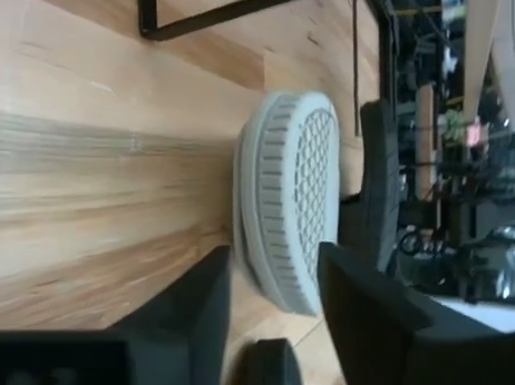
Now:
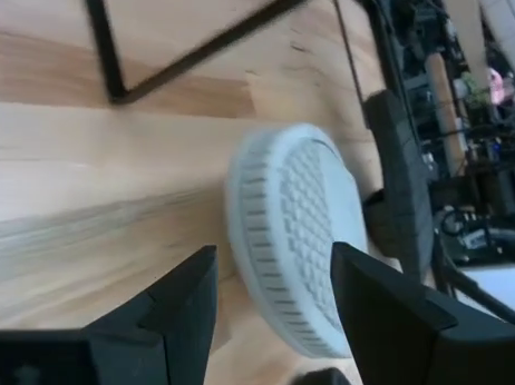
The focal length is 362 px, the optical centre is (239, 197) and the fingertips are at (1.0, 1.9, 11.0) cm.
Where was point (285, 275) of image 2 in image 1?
[288, 235]
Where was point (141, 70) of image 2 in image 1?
[171, 13]
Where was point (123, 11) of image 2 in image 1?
out of view
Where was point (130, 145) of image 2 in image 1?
[150, 82]
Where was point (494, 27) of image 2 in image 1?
[497, 59]
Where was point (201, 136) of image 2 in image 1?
[214, 94]
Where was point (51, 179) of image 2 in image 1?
[75, 91]
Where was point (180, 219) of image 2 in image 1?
[181, 166]
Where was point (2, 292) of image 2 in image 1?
[12, 183]
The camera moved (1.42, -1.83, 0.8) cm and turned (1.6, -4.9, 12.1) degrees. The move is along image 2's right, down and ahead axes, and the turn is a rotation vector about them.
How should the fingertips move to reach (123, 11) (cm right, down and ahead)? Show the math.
Same point in image 1: out of view, so can't triangulate
Depth by eye ≈ 19.0 cm
Right of the camera ≈ -6.2 cm
Down from the camera ≈ -9.9 cm
Offset = (right, down, depth) - fingertips = (-6.2, -9.9, 19.0) - (1.0, 1.9, 11.0) = (-7.2, -11.8, 8.0) cm
Between the fingers? no
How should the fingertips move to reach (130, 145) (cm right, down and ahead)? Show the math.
Same point in image 1: (150, 82)
Lens distortion: small
Corrected for the turn = (150, 82) rotated by (-1.6, 4.9, -12.1) degrees = (162, 112)
Disparity in y = 112 - 145 = -33 px
Pixels from centre = 112 - 197 = -85 px
Depth = (focal length * move down - pixels from centre * move ahead) / disparity = (362 * (-1.83) - (-85) * 0.8) / (-33) = (-662.46 - (-68)) / (-33) = -594.46 / (-33) = 18.0 cm
Right of the camera = (x - centre x) * depth / focal length = (130 - 239) * 18.0 / 362 = -5.4 cm
Down from the camera = (y - centre y) * depth / focal length = (145 - 197) * 18.0 / 362 = -2.6 cm
Offset = (right, down, depth) - fingertips = (-5.4, -2.6, 18.0) - (1.0, 1.9, 11.0) = (-6.4, -4.5, 7.0) cm
Between the fingers? no
